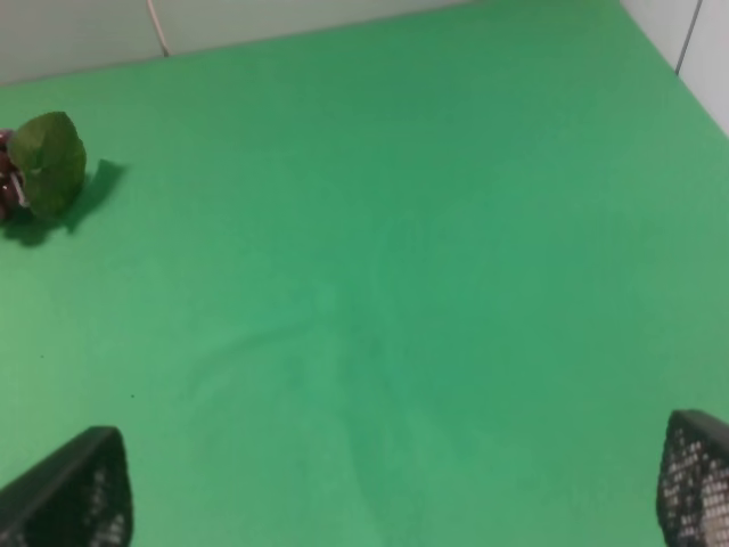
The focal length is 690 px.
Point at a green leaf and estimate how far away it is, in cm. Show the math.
Pixel: (49, 161)
Opposite edges: (38, 117), (62, 213)
Size in the image = sqrt((62 - 38)^2 + (213 - 117)^2) = 99 px
Physical size: about 6.9 cm
Distance = focal length * physical size / size in the image = 690 * 6.9 / 99 = 48.1 cm
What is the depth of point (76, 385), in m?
0.43
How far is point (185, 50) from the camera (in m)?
0.64
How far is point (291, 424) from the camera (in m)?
0.40
